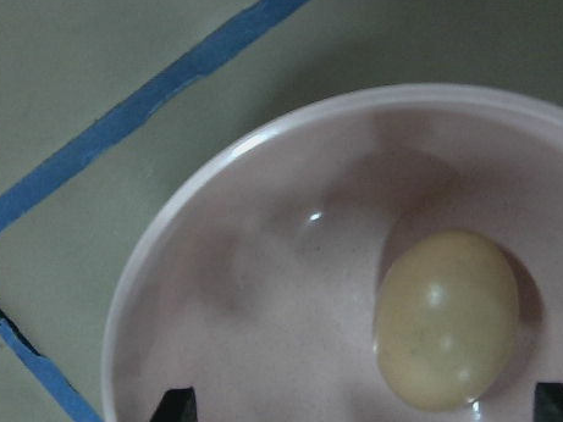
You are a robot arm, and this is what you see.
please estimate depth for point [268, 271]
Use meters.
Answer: It's roughly 0.186 m from the lens.
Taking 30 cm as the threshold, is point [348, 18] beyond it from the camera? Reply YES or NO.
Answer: NO
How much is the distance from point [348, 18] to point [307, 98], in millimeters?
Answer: My estimate is 28 mm.
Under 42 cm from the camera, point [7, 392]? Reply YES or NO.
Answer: YES
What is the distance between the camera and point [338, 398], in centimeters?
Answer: Roughly 19.8 cm from the viewpoint.
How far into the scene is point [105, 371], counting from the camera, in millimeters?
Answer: Looks like 138 mm.
